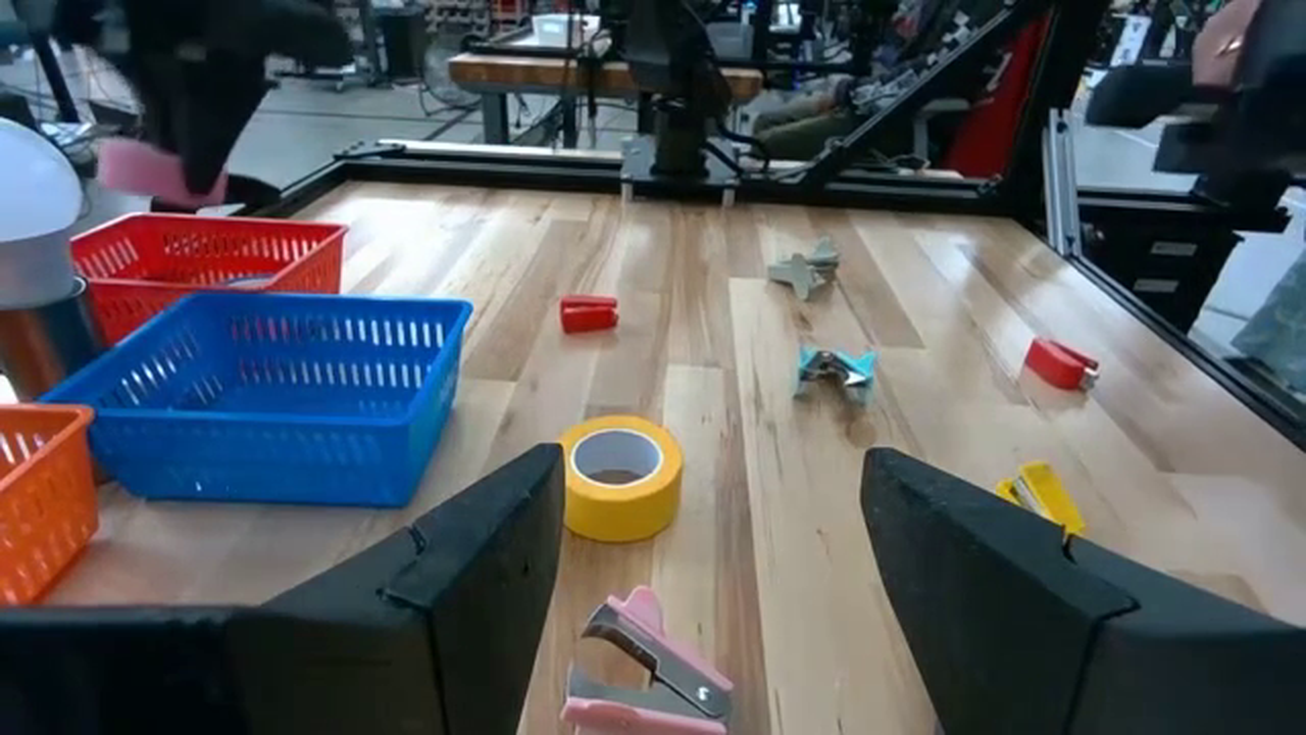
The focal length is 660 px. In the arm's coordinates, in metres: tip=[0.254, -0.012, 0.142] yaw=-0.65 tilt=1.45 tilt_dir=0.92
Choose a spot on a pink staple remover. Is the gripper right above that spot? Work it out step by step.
Pink staple remover: at (643, 658)
Going straight down, the gripper lands: below the image
Error right in the image ≈ -0.009 m
Error up in the image ≈ 0.073 m
Image right, in the arm's axes = (cos(yaw), sin(yaw)) = (cos(-0.65), sin(-0.65)) = (0.796, -0.605)
Image up, in the arm's axes = (-sin(yaw), cos(yaw)) = (0.605, 0.796)
Move = error right × image right + error up × image up = -0.009 × (0.796, -0.605) + 0.073 × (0.605, 0.796) = (0.037, 0.064) m
New position = tip + move = (0.254, -0.012) + (0.037, 0.064) = (0.291, 0.052) m
Distance to move = √(0.037² + 0.064²) = 0.074 m
Lined up (within 0.02 m)? 0.074 ≥ 0.02, so no
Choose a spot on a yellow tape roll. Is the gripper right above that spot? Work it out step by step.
Yellow tape roll: at (621, 476)
Going straight down, the gripper lands: below the image
Error right in the image ≈ -0.023 m
Error up in the image ≈ 0.174 m
Image right, in the arm's axes = (cos(yaw), sin(yaw)) = (cos(-0.65), sin(-0.65)) = (0.796, -0.605)
Image up, in the arm's axes = (-sin(yaw), cos(yaw)) = (0.605, 0.796)
Move = error right × image right + error up × image up = -0.023 × (0.796, -0.605) + 0.174 × (0.605, 0.796) = (0.087, 0.152) m
New position = tip + move = (0.254, -0.012) + (0.087, 0.152) = (0.341, 0.140) m
Distance to move = √(0.087² + 0.152²) = 0.175 m
Lined up (within 0.02 m)? 0.175 ≥ 0.02, so no
